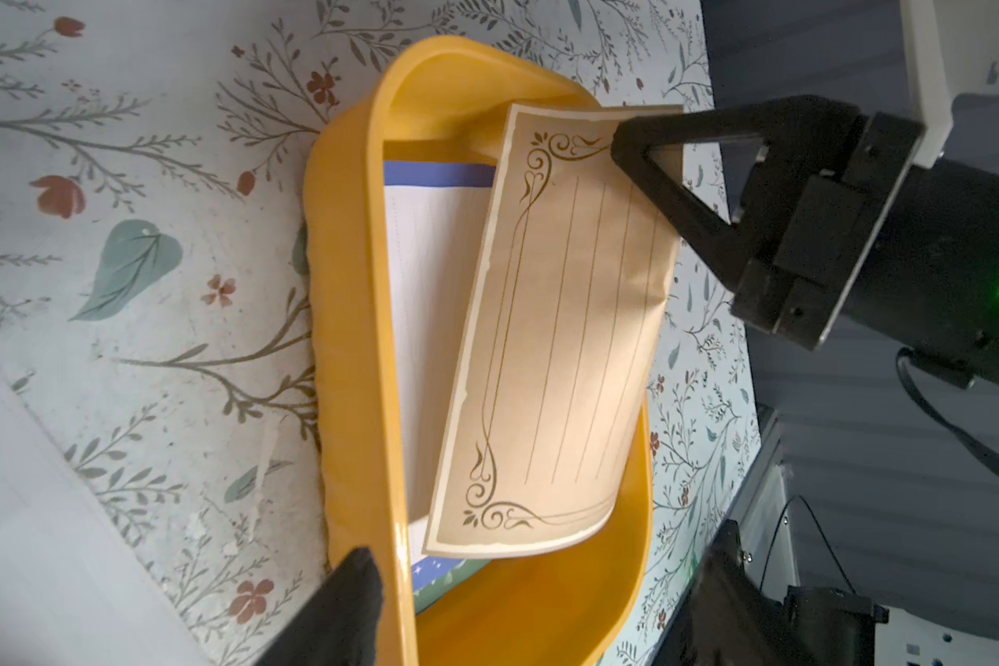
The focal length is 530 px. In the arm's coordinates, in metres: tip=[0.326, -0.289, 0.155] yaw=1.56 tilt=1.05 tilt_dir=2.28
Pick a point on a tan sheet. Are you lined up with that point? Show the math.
Tan sheet: pixel (565, 324)
Going straight down, the gripper lands at: (212, 473)
Error right in the picture: about 0.100 m
Error up in the picture: about 0.047 m
Picture right, in the arm's axes = (cos(yaw), sin(yaw)) = (cos(1.56), sin(1.56)) = (0.011, 1.000)
Picture up, in the arm's axes = (-sin(yaw), cos(yaw)) = (-1.000, 0.011)
Move = error right * picture right + error up * picture up = 0.100 * (0.011, 1.000) + 0.047 * (-1.000, 0.011) = (-0.046, 0.101) m
Target = tip + move = (0.326, -0.289) + (-0.046, 0.101) = (0.280, -0.188) m
Length of the move = sqrt((-0.046)^2 + 0.101^2) = 0.111 m
Lined up (within 0.02 m)? 0.111 >= 0.02, so no
